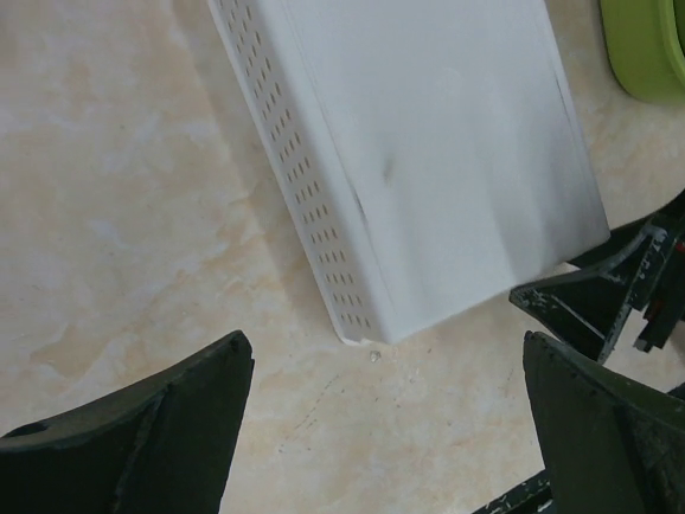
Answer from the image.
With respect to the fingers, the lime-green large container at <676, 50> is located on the right.
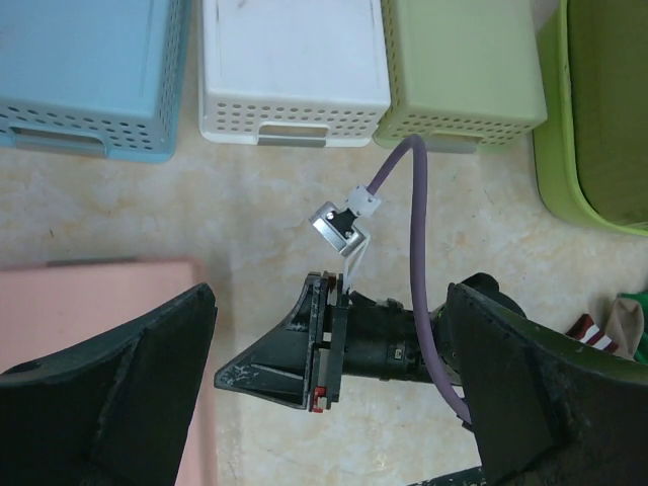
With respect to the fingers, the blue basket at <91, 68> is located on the left.
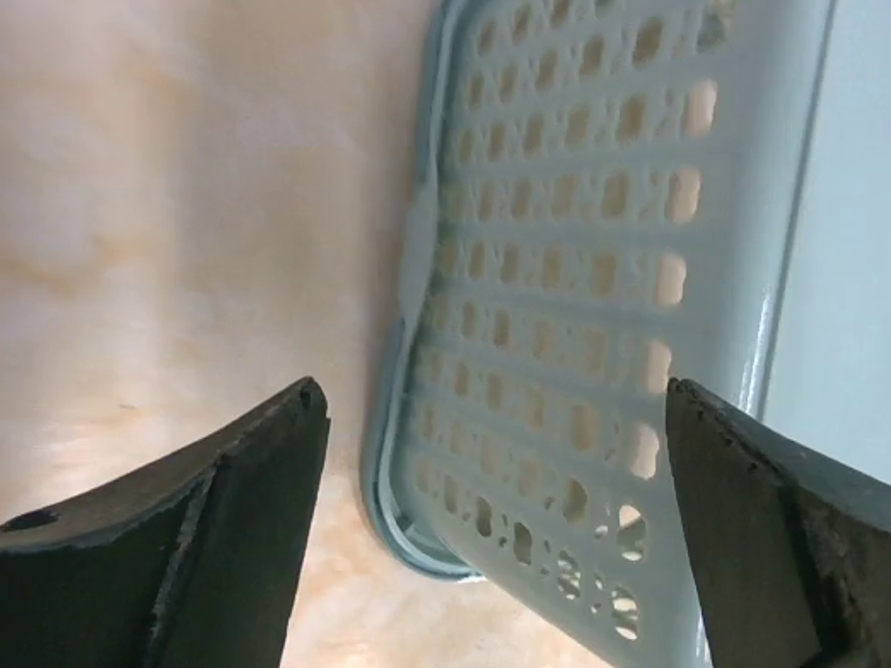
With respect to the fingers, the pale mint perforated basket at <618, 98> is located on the right.
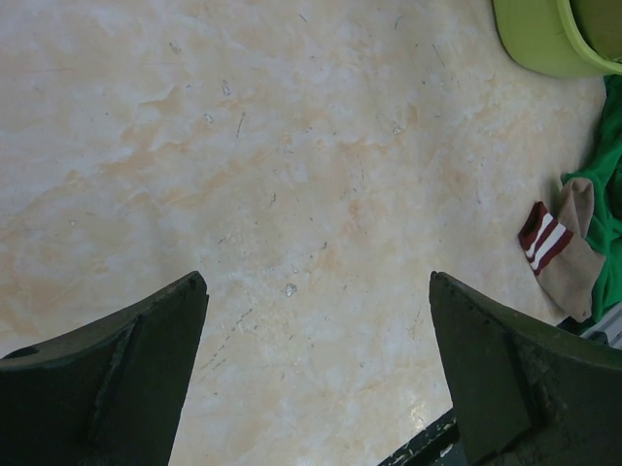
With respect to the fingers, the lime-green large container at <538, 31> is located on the right.
